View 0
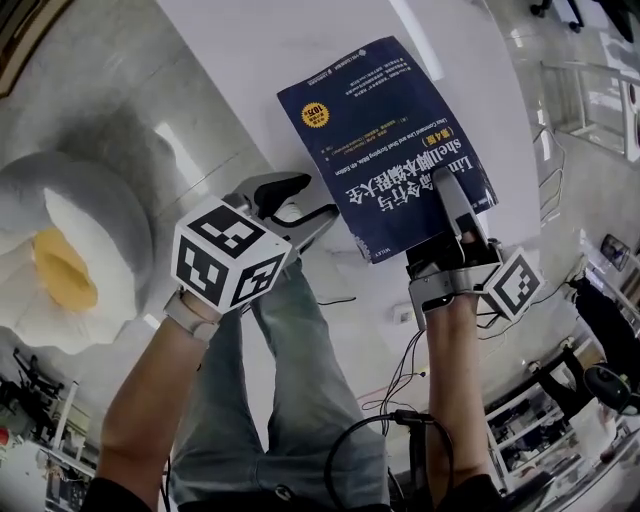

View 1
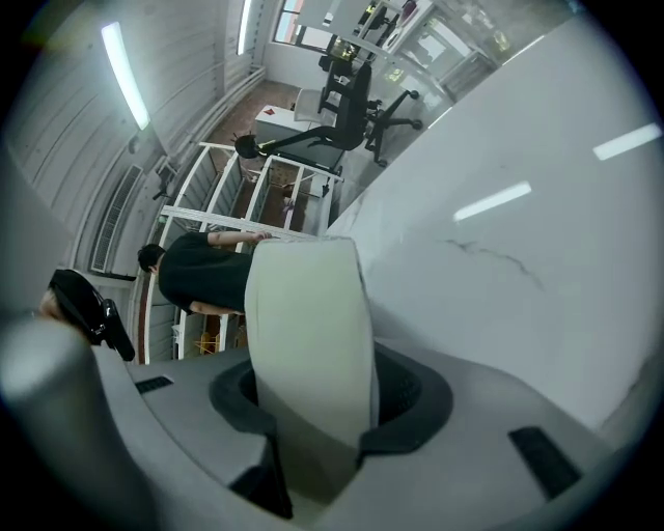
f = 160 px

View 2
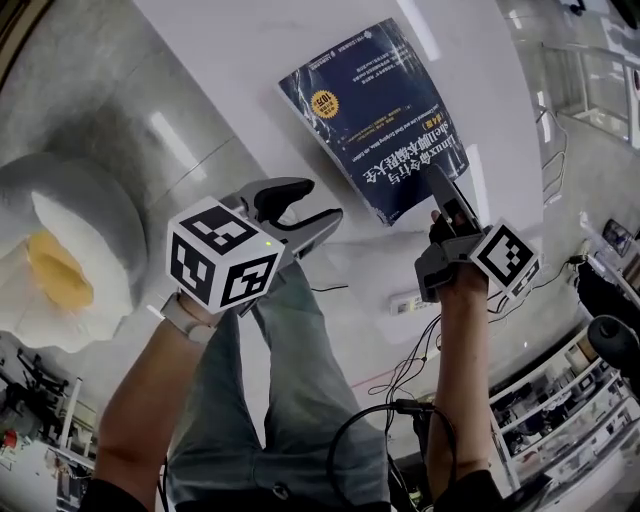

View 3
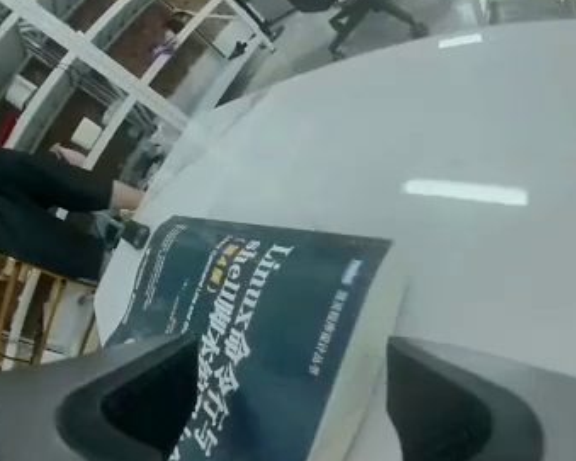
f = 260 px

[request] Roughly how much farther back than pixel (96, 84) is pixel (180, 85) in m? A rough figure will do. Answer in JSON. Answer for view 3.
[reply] {"result_m": 0.5}
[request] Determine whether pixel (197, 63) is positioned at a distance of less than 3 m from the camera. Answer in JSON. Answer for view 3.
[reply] {"result": true}
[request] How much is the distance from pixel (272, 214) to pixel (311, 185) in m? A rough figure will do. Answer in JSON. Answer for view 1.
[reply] {"result_m": 0.8}
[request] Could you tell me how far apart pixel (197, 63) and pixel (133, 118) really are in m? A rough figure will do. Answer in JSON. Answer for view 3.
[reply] {"result_m": 0.8}
